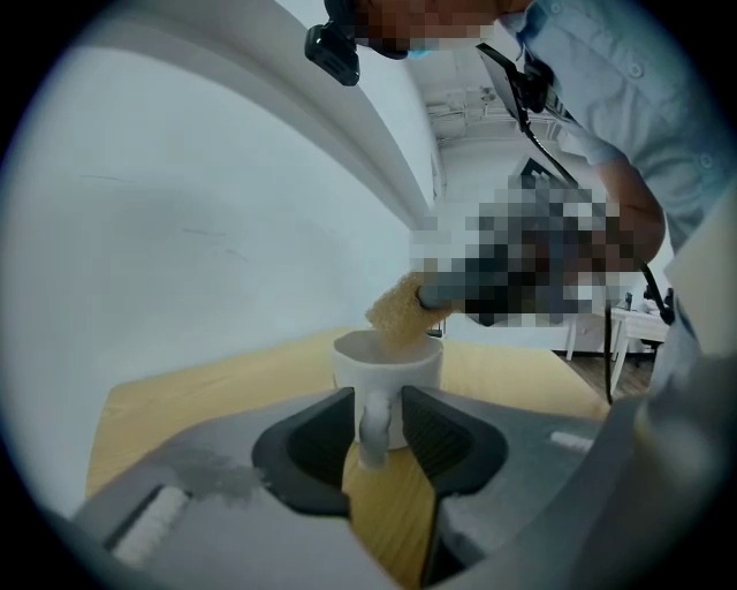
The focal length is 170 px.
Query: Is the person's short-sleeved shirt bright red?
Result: No, the shirt is light blue.
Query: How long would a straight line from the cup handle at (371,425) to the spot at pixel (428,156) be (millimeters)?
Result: 1799 mm
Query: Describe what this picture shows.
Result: A gripper's dark-padded jaws are at the handle of a white mug on a light wooden table, while a yellowish sponge on a holder is at the mug's opening and a person in a light blue shirt leans in from the right.
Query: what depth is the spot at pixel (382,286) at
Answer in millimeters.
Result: 946 mm
